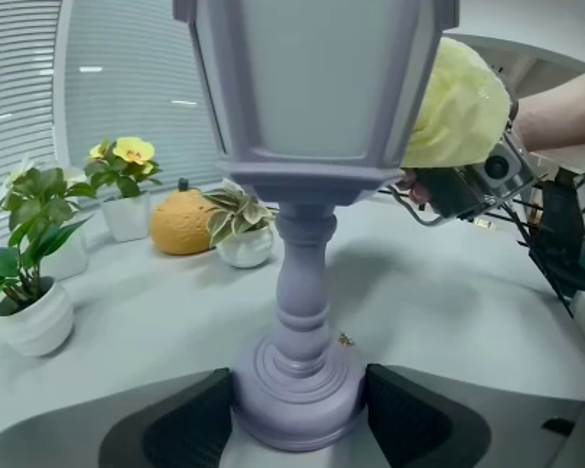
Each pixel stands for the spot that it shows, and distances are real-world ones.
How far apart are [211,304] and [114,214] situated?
239 millimetres

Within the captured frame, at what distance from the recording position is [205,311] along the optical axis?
161 mm

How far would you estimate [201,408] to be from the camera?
0.056m

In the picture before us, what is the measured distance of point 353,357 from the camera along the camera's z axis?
9.7 cm

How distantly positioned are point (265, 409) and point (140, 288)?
180mm

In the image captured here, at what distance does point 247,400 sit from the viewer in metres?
0.090

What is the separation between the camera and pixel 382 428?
66 mm

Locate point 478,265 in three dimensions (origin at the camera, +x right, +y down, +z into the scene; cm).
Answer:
(24.9, 3.6, 23.4)

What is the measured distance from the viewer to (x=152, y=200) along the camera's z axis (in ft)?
2.033

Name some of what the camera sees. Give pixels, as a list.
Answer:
- lilac lantern-style lamp (315, 48)

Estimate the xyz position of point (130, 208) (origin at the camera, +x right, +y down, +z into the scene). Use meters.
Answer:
(-0.238, -0.042, 0.283)

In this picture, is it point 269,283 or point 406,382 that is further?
point 269,283

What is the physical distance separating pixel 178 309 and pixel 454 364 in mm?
209

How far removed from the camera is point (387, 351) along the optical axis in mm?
122

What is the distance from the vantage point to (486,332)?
12.6 centimetres

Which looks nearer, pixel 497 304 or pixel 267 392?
pixel 267 392

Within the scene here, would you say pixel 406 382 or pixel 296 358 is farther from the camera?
pixel 296 358

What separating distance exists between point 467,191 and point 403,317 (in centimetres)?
10.9
